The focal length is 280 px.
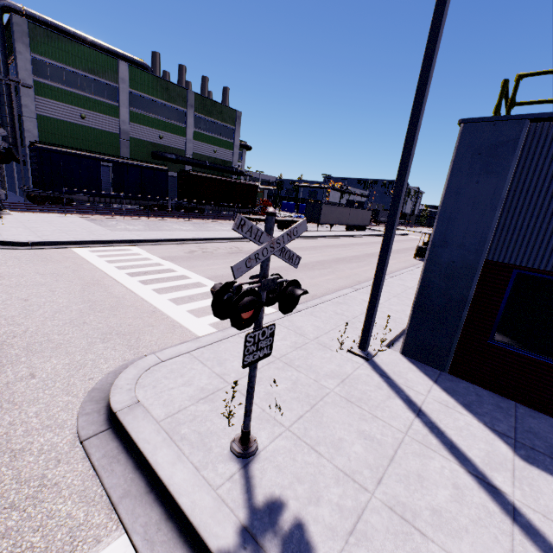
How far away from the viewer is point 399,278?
14195 mm

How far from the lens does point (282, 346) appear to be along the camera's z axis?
20.0 feet

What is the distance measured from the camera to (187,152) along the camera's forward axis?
120ft

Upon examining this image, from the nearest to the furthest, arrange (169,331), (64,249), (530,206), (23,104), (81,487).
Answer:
(81,487) → (530,206) → (169,331) → (64,249) → (23,104)

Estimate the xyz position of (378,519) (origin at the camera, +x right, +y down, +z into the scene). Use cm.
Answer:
(106, 255, 289)

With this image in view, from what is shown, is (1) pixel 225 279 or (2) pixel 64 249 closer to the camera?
(1) pixel 225 279

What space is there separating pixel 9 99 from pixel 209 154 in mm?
20508

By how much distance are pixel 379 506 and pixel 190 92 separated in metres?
42.4

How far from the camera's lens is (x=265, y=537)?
2617 millimetres

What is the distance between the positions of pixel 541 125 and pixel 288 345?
6037mm

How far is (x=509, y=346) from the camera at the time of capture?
532 cm

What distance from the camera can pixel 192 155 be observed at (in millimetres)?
37031

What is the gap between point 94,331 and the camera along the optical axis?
6.25 meters

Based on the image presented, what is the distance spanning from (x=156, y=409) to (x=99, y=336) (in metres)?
3.10

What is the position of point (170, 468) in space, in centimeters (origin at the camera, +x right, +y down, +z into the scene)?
(-119, 217, 312)

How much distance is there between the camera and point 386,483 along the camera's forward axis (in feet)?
10.8

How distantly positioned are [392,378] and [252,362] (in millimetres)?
3621

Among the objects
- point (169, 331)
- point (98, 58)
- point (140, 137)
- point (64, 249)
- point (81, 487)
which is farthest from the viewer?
point (140, 137)

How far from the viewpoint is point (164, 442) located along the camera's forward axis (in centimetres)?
343

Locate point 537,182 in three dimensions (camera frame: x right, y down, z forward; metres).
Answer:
(4.49, -1.61, 4.75)

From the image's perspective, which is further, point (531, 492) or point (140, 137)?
point (140, 137)

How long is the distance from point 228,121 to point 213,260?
33.9 meters

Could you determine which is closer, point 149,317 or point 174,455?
point 174,455
